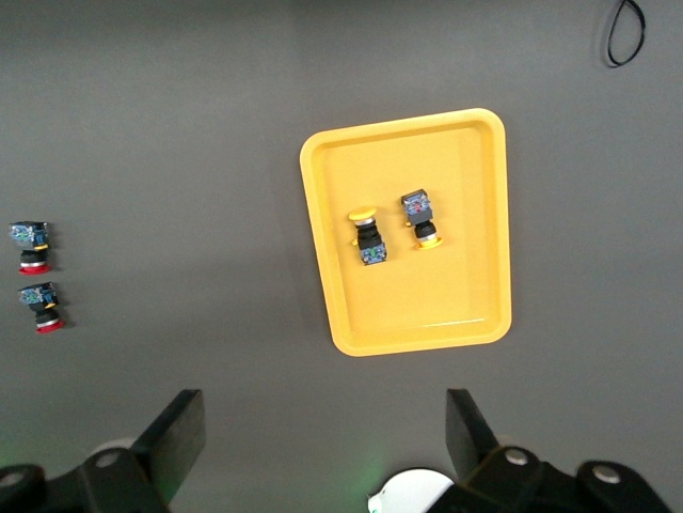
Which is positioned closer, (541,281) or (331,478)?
(541,281)

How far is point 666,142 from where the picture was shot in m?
0.536

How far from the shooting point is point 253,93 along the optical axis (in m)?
0.553

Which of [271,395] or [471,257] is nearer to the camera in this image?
[471,257]

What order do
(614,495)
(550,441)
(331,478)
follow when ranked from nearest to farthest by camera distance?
(614,495), (550,441), (331,478)

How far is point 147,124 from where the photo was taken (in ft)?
1.889

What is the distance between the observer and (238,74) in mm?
547

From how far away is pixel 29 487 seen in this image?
9.5 centimetres

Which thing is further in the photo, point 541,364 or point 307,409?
point 307,409

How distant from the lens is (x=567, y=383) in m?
0.654

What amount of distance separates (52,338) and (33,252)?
0.534 feet

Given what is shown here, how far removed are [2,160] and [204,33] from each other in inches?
14.29

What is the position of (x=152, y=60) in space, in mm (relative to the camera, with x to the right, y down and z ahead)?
(-258, -265, 549)

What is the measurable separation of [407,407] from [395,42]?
552 millimetres

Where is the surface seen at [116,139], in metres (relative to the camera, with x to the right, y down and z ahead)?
(-0.325, -0.169, 0.585)

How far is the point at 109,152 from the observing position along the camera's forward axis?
0.592m

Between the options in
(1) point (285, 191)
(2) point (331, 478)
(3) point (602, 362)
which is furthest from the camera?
(2) point (331, 478)

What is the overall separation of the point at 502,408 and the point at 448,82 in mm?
512

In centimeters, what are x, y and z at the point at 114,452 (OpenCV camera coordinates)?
(-5.9, 5.0, 10.5)

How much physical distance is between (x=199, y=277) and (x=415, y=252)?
1.098 feet

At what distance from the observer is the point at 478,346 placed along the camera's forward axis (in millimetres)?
645

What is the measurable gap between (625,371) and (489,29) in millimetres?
547

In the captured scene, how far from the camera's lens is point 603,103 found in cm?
52.6
